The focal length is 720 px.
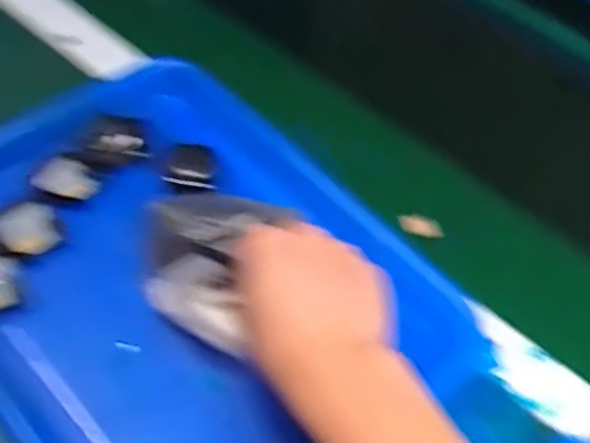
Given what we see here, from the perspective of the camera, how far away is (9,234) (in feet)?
1.565

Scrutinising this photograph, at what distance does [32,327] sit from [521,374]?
0.995ft

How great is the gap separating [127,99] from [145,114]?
0.057ft

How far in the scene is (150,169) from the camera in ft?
1.703

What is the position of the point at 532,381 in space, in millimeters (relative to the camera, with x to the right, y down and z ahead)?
(149, 100, 442)

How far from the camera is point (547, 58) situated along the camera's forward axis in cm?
103.5

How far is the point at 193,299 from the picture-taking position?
45.4cm

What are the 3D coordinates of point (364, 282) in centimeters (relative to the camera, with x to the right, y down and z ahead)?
(3.8, 3.3, 38.6)

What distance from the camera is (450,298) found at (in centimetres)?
47.2

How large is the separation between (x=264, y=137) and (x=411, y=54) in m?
0.510

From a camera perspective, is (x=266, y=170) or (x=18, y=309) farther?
(x=266, y=170)

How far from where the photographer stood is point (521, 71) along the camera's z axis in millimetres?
1049

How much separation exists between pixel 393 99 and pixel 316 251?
28.19 inches

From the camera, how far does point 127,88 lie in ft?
1.847

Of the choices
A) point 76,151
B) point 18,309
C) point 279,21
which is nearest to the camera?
point 18,309

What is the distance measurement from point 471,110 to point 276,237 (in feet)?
2.611

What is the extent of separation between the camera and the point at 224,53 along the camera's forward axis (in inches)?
49.22

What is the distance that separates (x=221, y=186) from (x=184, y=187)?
2.6 cm

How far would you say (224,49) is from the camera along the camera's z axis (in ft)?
4.074

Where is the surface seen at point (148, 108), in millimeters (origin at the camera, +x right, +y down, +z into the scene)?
(-114, -87, 561)

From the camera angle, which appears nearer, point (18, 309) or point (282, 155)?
point (18, 309)

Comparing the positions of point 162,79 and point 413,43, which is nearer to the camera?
point 162,79

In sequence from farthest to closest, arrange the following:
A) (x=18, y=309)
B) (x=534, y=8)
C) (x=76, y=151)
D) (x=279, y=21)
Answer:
(x=279, y=21) > (x=534, y=8) > (x=76, y=151) > (x=18, y=309)
